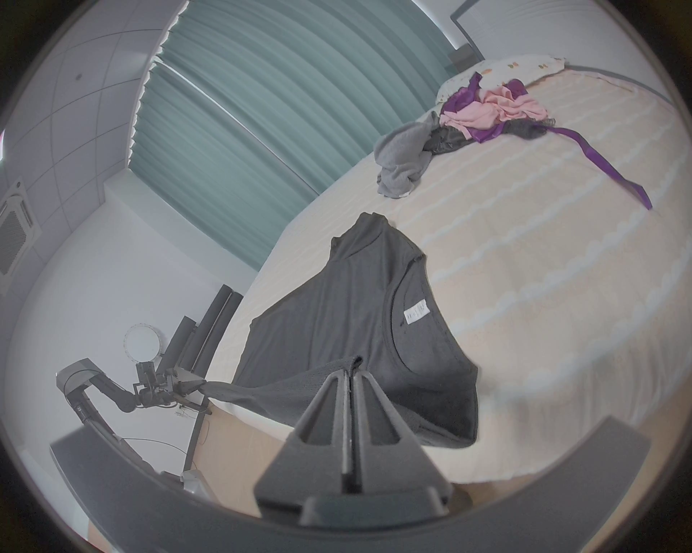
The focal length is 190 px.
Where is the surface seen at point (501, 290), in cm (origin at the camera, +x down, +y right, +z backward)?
(1.3, 15.7, -15.4)

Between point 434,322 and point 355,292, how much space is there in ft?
0.505

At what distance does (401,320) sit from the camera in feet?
0.733

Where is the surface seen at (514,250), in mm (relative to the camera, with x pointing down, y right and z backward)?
(-29, 187, -162)

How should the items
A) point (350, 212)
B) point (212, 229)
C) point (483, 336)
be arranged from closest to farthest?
point (483, 336)
point (350, 212)
point (212, 229)

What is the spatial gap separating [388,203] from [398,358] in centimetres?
37.4

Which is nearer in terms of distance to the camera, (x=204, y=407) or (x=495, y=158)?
(x=495, y=158)

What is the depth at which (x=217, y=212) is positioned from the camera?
1.980 m

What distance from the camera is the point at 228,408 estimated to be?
0.415 meters

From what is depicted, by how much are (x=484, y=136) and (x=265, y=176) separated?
6.164ft

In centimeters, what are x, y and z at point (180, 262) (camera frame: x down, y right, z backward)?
(-18.1, -209.9, -188.5)

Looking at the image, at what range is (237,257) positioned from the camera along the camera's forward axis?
2.554m

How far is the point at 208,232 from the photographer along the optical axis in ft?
7.297

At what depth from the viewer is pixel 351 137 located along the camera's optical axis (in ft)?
4.329

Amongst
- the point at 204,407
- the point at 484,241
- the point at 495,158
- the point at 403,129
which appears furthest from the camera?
the point at 204,407

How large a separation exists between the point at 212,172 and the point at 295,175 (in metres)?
0.993

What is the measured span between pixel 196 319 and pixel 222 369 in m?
1.869

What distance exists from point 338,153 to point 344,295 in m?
1.552

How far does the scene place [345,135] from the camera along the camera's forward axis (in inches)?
51.53

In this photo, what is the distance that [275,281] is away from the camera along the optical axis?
747 mm

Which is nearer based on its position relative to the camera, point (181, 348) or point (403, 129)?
point (403, 129)

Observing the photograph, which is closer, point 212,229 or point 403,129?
point 403,129

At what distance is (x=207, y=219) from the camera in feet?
6.708
